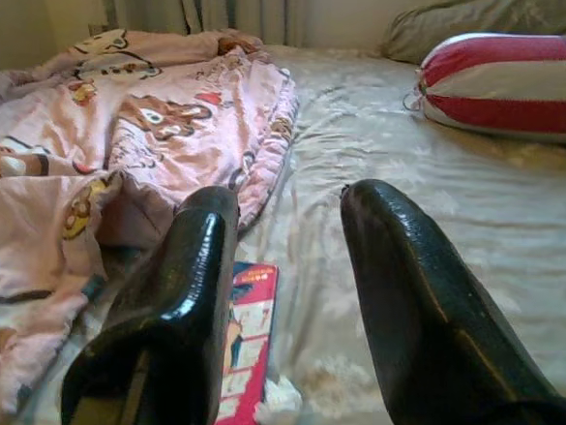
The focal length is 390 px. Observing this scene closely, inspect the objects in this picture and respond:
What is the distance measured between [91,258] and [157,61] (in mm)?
865

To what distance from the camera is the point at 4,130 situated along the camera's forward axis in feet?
2.364

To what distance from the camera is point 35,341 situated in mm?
347

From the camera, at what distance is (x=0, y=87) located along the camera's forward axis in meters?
0.832

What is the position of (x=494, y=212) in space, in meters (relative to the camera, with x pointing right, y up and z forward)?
(0.337, 0.000, 0.622)

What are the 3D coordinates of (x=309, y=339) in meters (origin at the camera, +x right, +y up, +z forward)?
(0.027, -0.130, 0.400)

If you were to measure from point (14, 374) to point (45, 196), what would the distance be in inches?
8.45

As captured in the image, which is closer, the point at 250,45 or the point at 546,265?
the point at 546,265

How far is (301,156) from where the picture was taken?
749 millimetres

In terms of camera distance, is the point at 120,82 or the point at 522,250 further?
the point at 120,82

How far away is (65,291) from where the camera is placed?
0.393 meters

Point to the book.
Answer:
(246,347)

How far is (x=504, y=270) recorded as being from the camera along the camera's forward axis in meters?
0.504

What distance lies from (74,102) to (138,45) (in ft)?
1.342

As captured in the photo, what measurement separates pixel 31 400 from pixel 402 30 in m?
1.415

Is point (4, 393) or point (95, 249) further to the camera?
point (95, 249)

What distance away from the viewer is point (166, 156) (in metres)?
0.670

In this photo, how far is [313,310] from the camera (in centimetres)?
43.2
